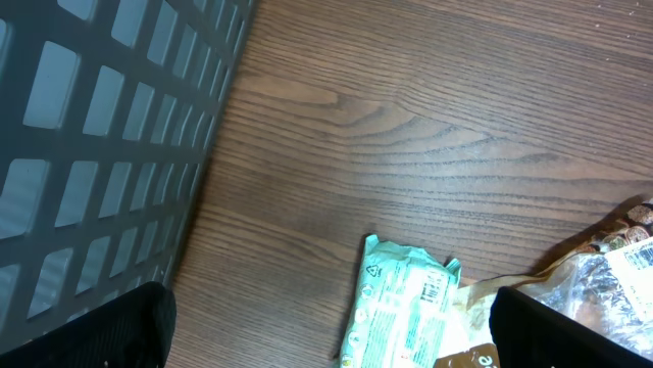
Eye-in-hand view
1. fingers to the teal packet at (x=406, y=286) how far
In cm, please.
18 centimetres
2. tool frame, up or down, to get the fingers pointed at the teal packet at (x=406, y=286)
down
